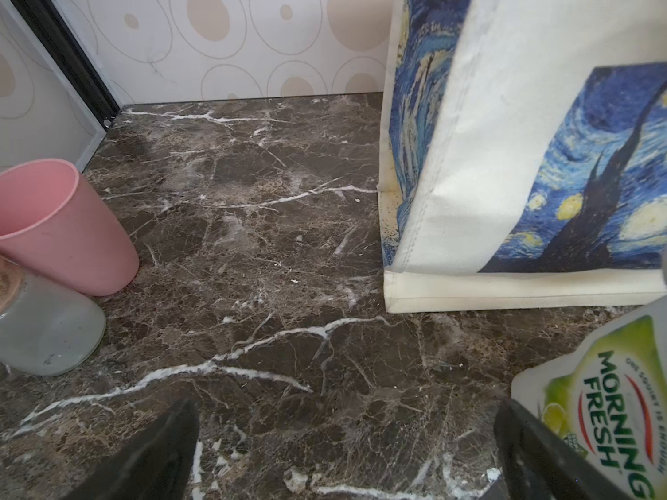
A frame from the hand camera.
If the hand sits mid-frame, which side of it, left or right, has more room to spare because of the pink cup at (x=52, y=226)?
Right
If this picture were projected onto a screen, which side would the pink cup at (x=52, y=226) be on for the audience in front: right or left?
Left
